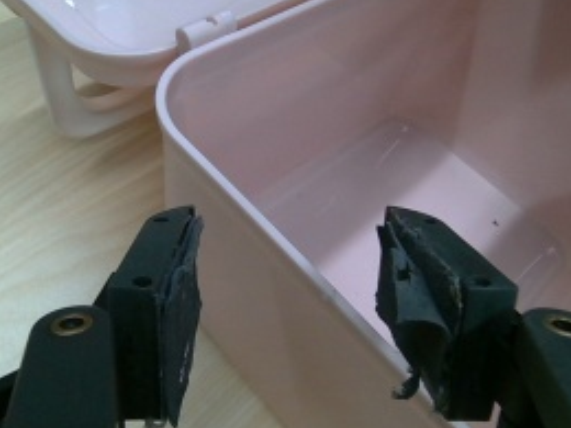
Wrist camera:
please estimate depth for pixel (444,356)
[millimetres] I'd estimate 79mm.
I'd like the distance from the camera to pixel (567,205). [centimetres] The depth is 29.0cm.
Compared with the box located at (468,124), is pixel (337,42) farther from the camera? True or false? False.
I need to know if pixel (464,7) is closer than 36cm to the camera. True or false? True.
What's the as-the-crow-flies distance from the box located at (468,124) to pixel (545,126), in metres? They're about 0.045m apart.
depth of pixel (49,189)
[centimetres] 25.4cm from the camera.
